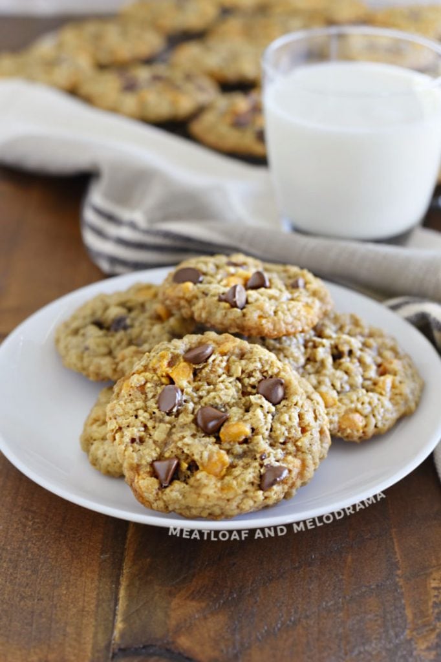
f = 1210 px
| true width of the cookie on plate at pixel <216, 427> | 8.1 centimeters |
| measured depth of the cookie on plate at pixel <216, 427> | 43.8 centimeters |
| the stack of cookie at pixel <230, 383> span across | 13.3 centimeters |
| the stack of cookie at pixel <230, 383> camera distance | 45.1 centimeters |
